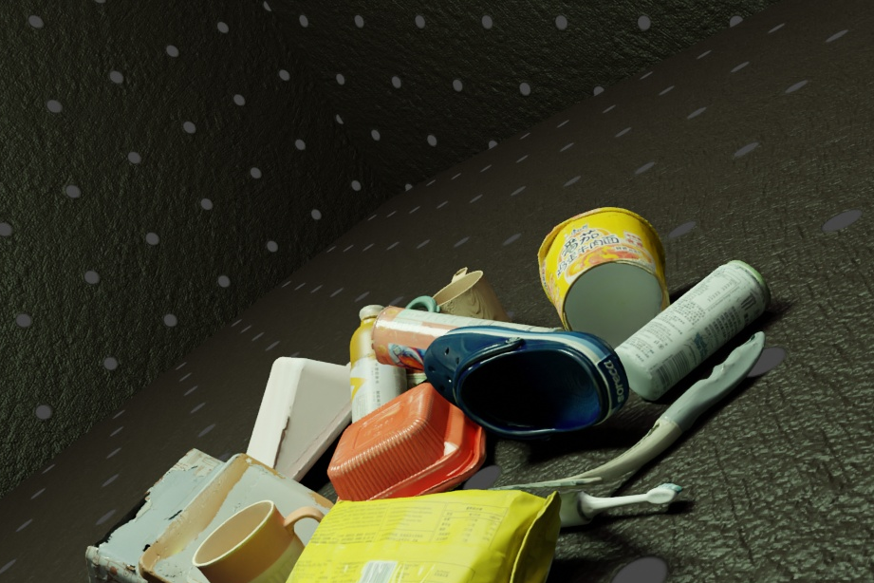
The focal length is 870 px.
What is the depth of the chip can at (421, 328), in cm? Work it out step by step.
Opposite edges: (383, 308), (553, 330)
Real span parallel to the image plane: about 18.7 cm
Apparent span = sqrt((553 - 383)^2 + (330 - 308)^2) = 171 px
Distance = focal length * real span / apparent span = 870 * 18.7 / 171 = 95.1 cm
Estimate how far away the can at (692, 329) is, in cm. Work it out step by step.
Opposite edges: (628, 383), (762, 276)
Real span parallel to the image plane: about 15.4 cm
Apparent span = sqrt((762 - 628)^2 + (383 - 276)^2) = 171 px
Distance = focal length * real span / apparent span = 870 * 15.4 / 171 = 78.4 cm
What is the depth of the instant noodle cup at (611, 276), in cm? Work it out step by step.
Opposite edges: (612, 207), (612, 346)
Real span parallel to the image plane: about 14.6 cm
Apparent span = 346 - 207 = 139 px
Distance = focal length * real span / apparent span = 870 * 14.6 / 139 = 91.4 cm
